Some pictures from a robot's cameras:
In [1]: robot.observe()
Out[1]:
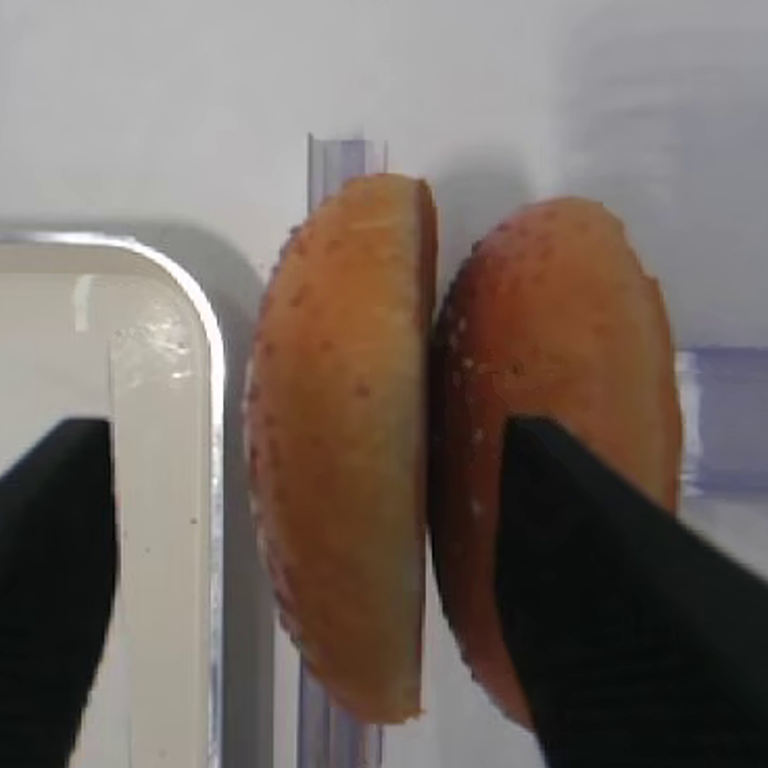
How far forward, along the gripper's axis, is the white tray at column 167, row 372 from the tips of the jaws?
0.123 meters

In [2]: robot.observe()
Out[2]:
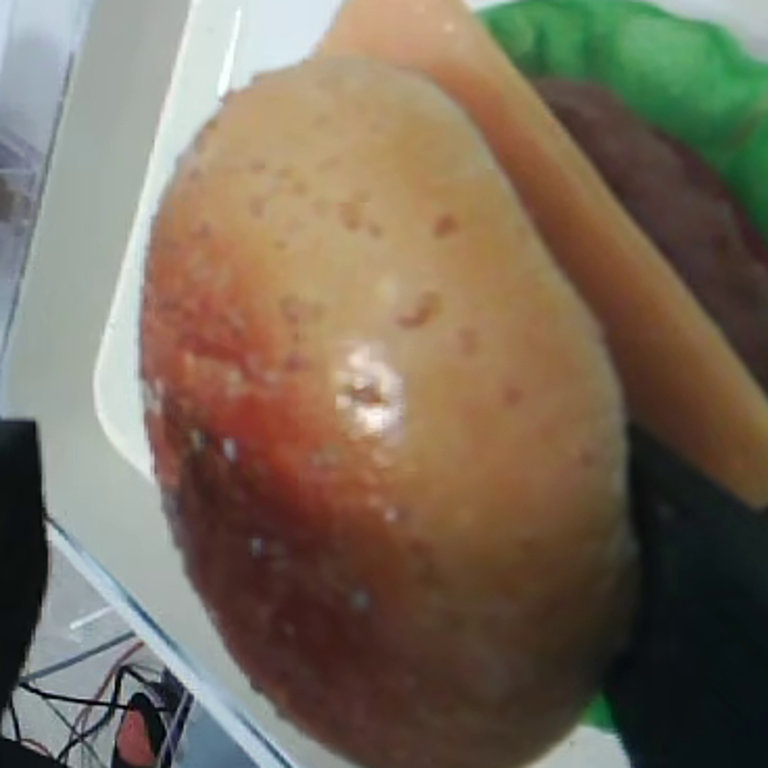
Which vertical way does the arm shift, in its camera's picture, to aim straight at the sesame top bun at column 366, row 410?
up

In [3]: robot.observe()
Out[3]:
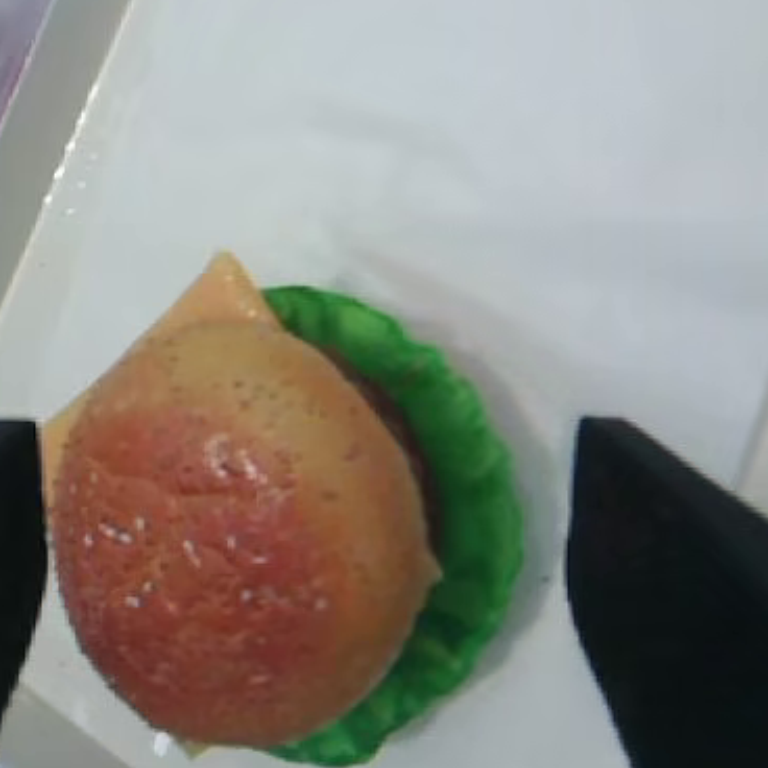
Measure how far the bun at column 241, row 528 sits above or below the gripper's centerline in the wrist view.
0.048 meters down

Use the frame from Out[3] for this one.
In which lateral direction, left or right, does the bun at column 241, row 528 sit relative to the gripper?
left

